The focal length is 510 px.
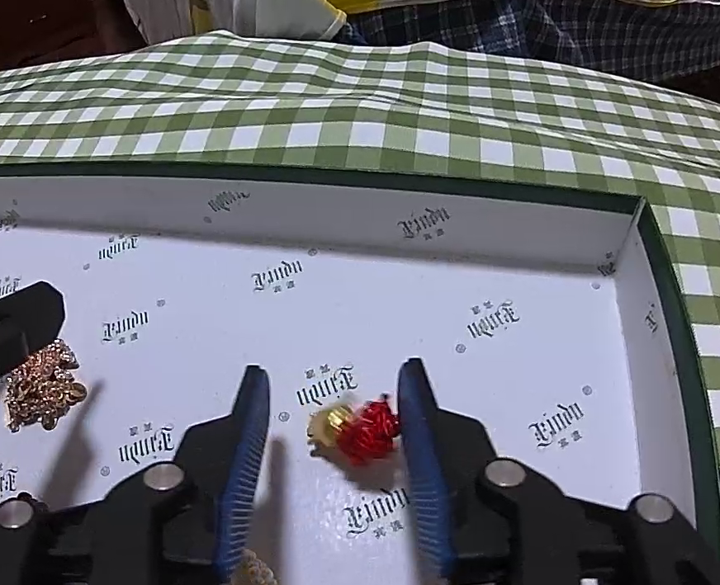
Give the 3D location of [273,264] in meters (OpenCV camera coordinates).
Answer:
(-0.032, -0.010, 0.183)

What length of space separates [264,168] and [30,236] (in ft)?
0.41

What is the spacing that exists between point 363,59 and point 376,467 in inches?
11.26

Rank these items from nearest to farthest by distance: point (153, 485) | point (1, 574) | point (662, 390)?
point (1, 574)
point (153, 485)
point (662, 390)

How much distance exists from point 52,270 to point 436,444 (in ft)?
0.58

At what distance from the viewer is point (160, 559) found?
0.06 meters

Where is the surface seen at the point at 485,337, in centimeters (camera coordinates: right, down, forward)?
(4.1, 1.5, 16.2)

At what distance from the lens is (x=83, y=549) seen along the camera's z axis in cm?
6.2

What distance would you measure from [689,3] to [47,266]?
831mm

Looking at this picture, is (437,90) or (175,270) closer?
(175,270)

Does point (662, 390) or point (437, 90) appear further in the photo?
point (437, 90)

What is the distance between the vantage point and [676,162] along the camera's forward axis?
0.22m

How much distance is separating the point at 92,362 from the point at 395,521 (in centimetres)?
11.4

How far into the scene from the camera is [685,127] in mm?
276

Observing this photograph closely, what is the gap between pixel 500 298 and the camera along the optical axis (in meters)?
0.17

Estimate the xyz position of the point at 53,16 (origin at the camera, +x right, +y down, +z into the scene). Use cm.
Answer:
(-119.5, -106.5, 149.4)

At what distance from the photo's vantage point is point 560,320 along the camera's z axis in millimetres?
164

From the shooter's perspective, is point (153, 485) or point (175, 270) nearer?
point (153, 485)

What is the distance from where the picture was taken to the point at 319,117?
0.22 m

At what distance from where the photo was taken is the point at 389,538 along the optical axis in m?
0.12

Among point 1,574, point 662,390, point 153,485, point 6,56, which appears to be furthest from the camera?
point 6,56

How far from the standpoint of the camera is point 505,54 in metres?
0.43

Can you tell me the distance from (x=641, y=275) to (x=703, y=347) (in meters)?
0.04
